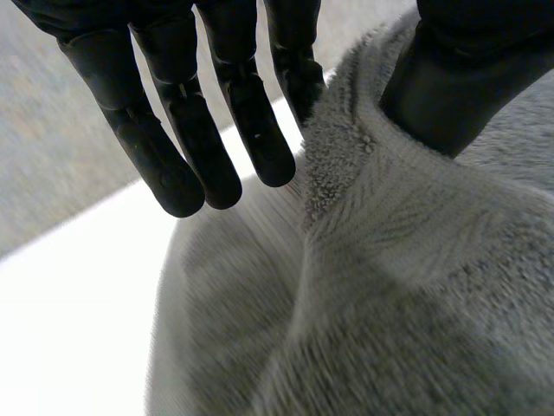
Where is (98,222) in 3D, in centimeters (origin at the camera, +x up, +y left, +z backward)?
(-1.6, 25.2, -47.4)

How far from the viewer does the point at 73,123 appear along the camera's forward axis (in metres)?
0.527

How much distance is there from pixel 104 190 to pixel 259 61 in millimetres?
366

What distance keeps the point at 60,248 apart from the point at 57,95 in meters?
0.239

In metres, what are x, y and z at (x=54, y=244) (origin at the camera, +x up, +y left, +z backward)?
(-0.047, 0.307, -0.462)

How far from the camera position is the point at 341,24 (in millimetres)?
705

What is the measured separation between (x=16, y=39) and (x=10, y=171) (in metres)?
0.187

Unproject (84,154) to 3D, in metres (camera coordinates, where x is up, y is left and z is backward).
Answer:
(0.091, 0.312, -0.544)

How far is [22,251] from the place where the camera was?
505 mm

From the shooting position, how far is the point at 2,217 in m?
0.513

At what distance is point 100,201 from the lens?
22.48 inches

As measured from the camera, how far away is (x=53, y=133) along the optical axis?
518mm

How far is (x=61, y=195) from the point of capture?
1.781 ft

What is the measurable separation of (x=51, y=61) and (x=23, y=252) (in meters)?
0.285

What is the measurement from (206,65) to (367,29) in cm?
37.4

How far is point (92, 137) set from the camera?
543 millimetres

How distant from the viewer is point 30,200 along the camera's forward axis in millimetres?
525
